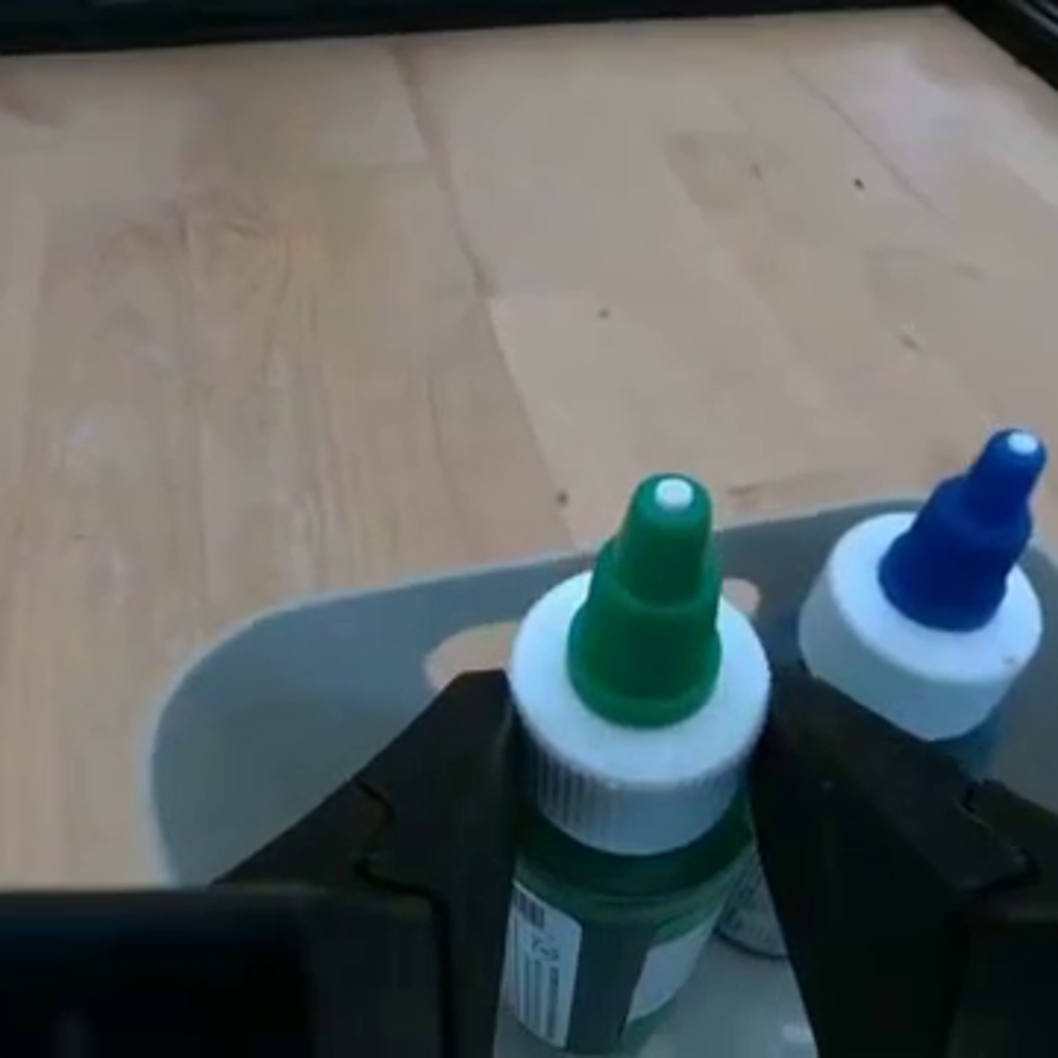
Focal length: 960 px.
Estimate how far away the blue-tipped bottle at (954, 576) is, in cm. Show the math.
True size ~ 2.5 cm
Edge pixels: (863, 525), (1043, 626)
Size in pixels = sqrt((1043 - 863)**2 + (626 - 525)**2) = 206 px
Depth = focal length * true size / size in pixels = 960 * 2.5 / 206 = 11.7 cm
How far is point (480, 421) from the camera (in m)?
0.279
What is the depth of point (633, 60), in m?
0.440
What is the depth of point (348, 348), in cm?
29.8
